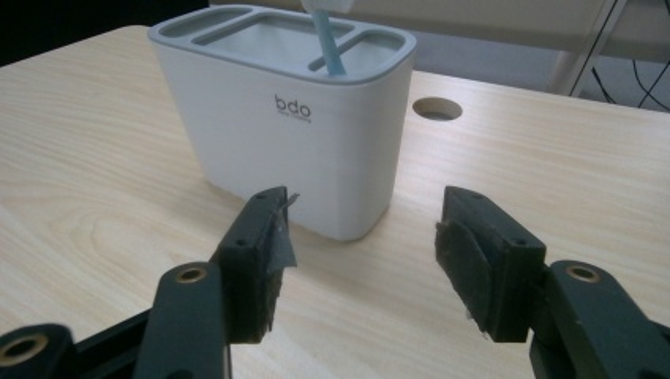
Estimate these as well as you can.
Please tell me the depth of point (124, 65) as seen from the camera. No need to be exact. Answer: The camera is 0.45 m from point (124, 65).
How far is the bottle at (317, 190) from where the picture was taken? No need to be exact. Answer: No bottle in view, so I can't say.
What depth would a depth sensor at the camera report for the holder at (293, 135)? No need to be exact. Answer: It's about 0.18 m away.
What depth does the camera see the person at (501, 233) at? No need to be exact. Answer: The camera can't see the person from here.
